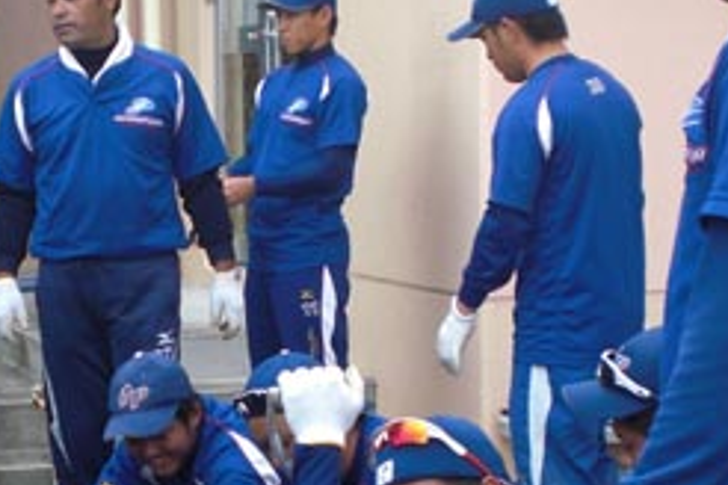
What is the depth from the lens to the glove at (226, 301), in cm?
525.0
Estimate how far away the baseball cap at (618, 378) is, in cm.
405.0
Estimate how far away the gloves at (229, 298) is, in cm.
525.0
